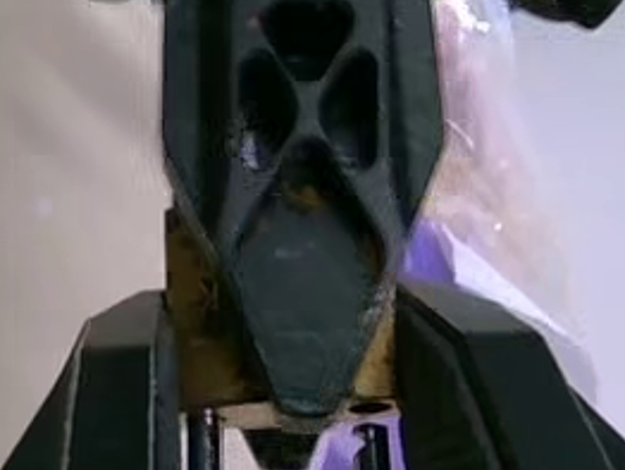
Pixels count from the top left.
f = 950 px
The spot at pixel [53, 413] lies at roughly seven centimetres from the camera.
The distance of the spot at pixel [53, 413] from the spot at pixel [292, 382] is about two centimetres.
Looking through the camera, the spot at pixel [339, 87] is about nine centimetres away.
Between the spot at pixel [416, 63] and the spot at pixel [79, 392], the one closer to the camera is the spot at pixel [79, 392].
